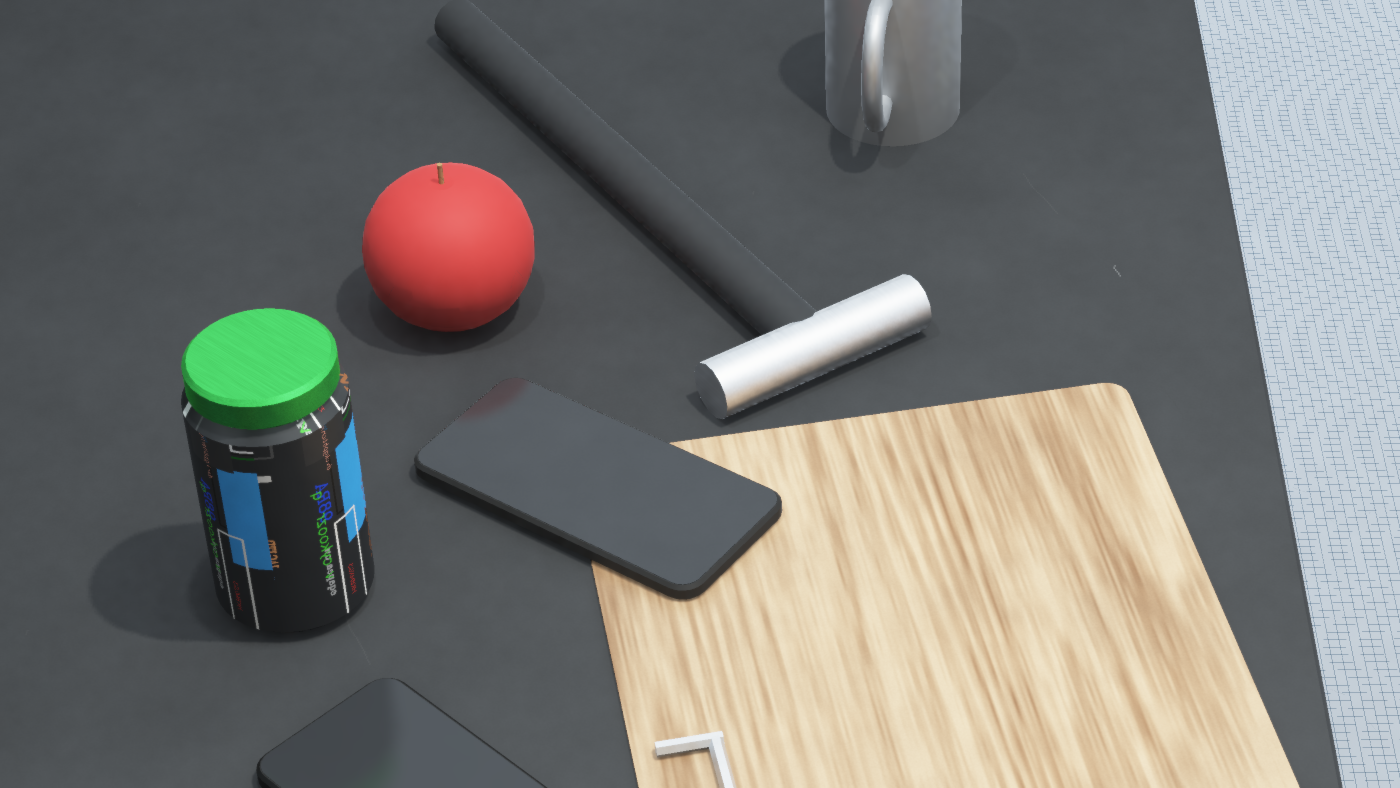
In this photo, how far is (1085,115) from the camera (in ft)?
5.132

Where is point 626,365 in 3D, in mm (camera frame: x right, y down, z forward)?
(-33, -13, 1426)

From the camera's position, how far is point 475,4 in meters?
1.664

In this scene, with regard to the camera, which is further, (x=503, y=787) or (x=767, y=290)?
(x=767, y=290)

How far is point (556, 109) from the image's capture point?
1.544m

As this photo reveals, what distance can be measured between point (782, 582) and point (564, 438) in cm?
12.7

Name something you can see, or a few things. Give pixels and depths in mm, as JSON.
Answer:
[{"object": "phone", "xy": [599, 487], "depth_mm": 1347}]

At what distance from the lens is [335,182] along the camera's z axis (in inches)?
60.80

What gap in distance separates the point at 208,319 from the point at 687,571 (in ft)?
0.967

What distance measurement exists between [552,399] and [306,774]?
239 millimetres

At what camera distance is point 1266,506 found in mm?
1337

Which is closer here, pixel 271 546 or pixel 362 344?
pixel 271 546

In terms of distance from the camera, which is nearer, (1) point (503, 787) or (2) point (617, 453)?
(1) point (503, 787)

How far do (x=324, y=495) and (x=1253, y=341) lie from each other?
43.7 centimetres

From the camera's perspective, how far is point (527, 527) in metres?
1.337

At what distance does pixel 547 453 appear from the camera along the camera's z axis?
1365 mm

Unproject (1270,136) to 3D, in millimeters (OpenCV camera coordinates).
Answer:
(548, -247, 3030)

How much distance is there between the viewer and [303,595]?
4.199 ft
